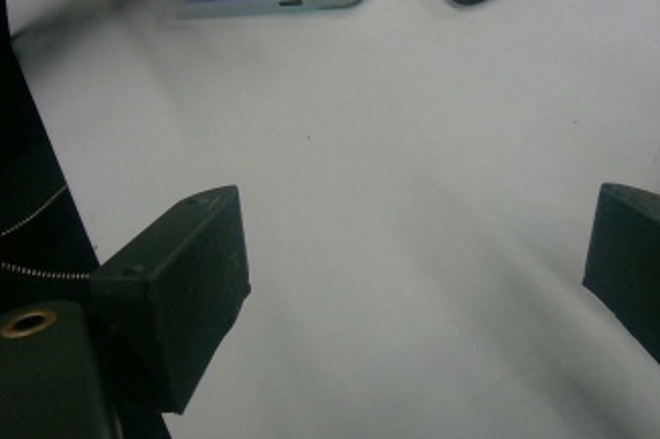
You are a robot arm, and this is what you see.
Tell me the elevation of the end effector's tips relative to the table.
0.044 metres
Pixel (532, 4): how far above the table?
0.000 metres
